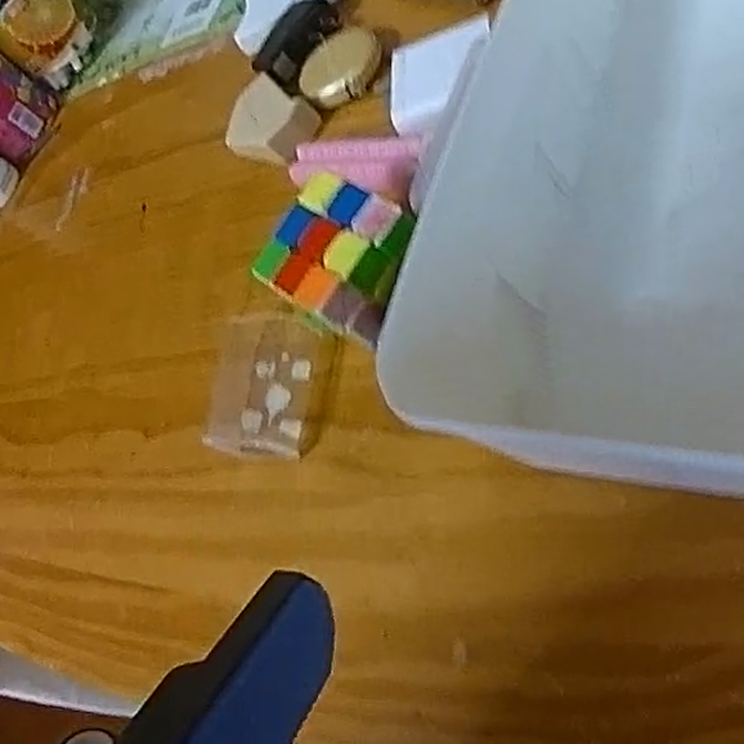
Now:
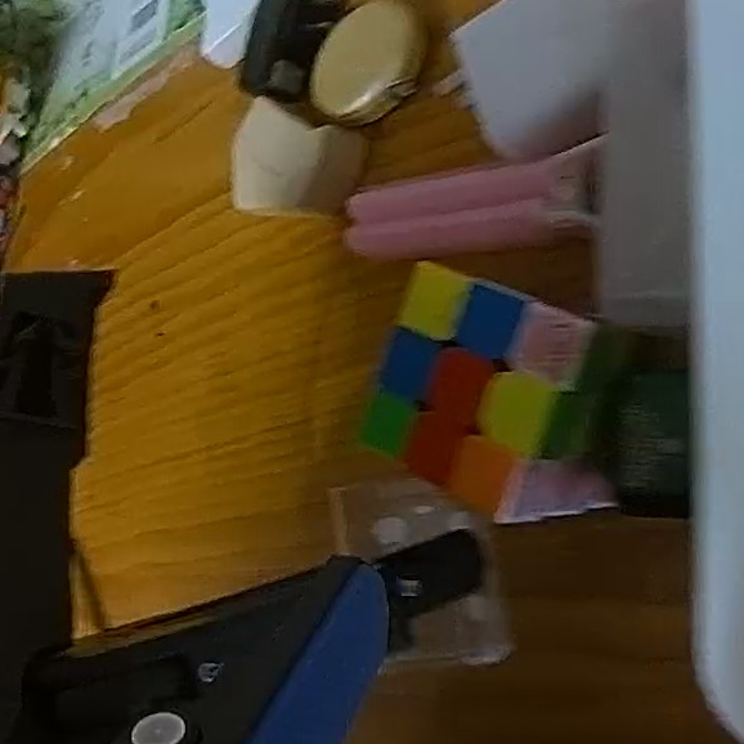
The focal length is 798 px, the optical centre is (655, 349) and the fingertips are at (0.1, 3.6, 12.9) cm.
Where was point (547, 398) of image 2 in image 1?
[364, 248]
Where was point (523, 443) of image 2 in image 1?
[341, 271]
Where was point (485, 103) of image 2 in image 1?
[396, 100]
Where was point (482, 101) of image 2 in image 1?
[394, 98]
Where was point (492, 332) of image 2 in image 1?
[346, 210]
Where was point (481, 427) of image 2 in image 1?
[322, 262]
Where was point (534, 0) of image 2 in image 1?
[444, 42]
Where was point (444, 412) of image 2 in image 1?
[305, 253]
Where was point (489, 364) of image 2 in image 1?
[338, 227]
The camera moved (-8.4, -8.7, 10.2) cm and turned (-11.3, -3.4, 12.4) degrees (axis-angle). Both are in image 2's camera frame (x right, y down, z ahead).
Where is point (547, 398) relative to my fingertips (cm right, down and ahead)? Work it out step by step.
Match in image 1: (364, 248)
Lens distortion: large, but it has little effect on this depth
Without the rotation = (364, 248) rotated by (11.3, 3.4, -12.4) degrees = (374, 149)
Parallax in y = 149 - 398 = -249 px
Pixels from centre = 149 - 349 = -200 px
Depth = (focal length * move down - pixels from centre * move ahead) / parallax = (798 * (-8.7) - (-200) * 10.2) / (-249) = (-6942.6 - (-2040)) / (-249) = -4902.6 / (-249) = 19.7 cm
Right of the camera = (x - centre x) * depth / focal length = (547 - 655) * 19.7 / 798 = -2.7 cm
Down from the camera = (y - centre y) * depth / focal length = (398 - 349) * 19.7 / 798 = 1.2 cm
Offset = (right, down, depth) - fingertips = (-2.7, 1.2, 19.7) - (0.1, 3.6, 12.9) = (-2.8, -2.4, 6.8) cm
Between the fingers? no
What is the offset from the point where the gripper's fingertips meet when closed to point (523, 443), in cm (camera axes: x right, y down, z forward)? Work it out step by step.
Match in image 1: (341, 271)
Lens distortion: large, but it has little effect on this depth
Without the rotation = (341, 271) rotated by (11.3, 3.4, -12.4) degrees = (359, 178)
Parallax in y = 178 - 443 = -265 px
Pixels from centre = 178 - 349 = -171 px
Depth = (focal length * move down - pixels from centre * move ahead) / parallax = (798 * (-8.7) - (-171) * 10.2) / (-265) = (-6942.6 - (-1744.2)) / (-265) = -5198.4 / (-265) = 19.6 cm
Right of the camera = (x - centre x) * depth / focal length = (523 - 655) * 19.6 / 798 = -3.2 cm
Down from the camera = (y - centre y) * depth / focal length = (443 - 349) * 19.6 / 798 = 2.3 cm
Offset = (right, down, depth) - fingertips = (-3.2, 2.3, 19.6) - (0.1, 3.6, 12.9) = (-3.3, -1.3, 6.7) cm
Between the fingers? no
